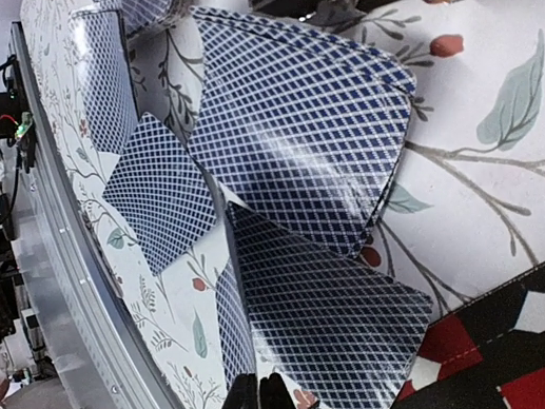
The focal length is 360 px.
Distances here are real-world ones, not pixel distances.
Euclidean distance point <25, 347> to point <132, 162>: 995 mm
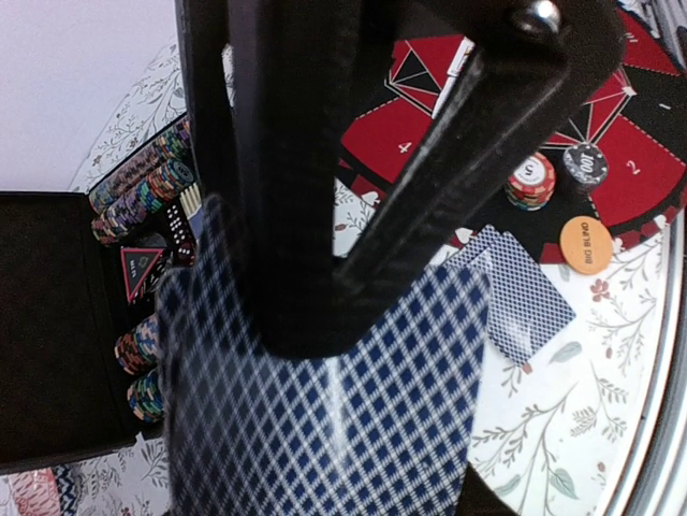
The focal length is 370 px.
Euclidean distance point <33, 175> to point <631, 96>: 739 mm
